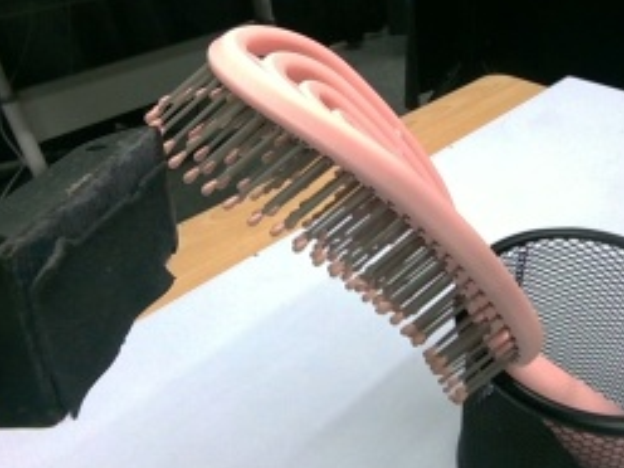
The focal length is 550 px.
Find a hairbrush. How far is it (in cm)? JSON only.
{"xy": [283, 132], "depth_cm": 10.2}
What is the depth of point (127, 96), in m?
1.620
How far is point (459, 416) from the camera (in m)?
0.263
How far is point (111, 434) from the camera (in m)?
0.265
